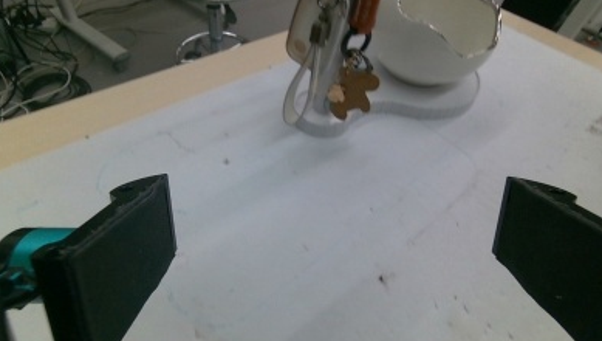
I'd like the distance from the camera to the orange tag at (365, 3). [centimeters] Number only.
23.4
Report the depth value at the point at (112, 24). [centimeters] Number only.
159.8
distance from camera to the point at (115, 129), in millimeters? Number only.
294
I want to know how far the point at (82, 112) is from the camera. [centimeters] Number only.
33.0
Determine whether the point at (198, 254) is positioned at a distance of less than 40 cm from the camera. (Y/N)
Y
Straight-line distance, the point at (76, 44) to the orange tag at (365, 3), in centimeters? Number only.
164.5
